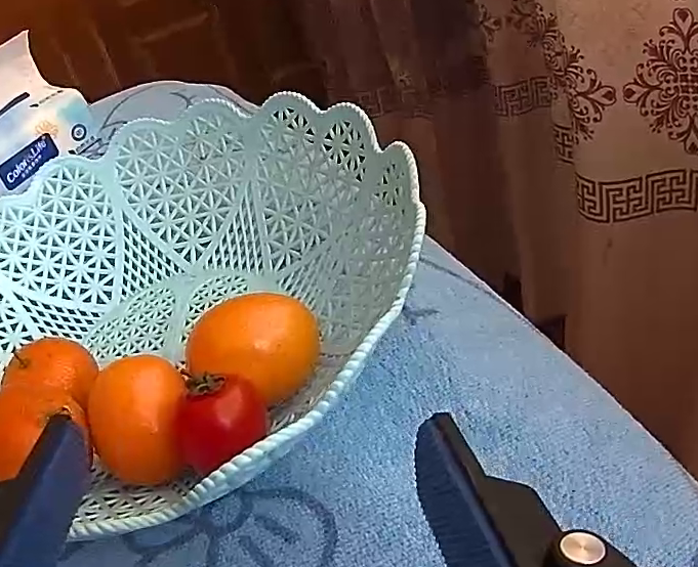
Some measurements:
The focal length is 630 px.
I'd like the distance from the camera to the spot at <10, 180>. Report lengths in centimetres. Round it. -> I'd estimate 39 cm.
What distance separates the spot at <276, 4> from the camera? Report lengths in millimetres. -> Estimated at 1192 mm.
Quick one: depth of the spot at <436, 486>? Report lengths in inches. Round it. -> That's 4 in.
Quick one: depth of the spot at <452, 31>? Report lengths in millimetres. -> About 855 mm from the camera.
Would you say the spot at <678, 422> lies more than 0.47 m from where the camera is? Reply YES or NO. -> YES.
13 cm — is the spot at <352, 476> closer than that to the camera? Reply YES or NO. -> NO.
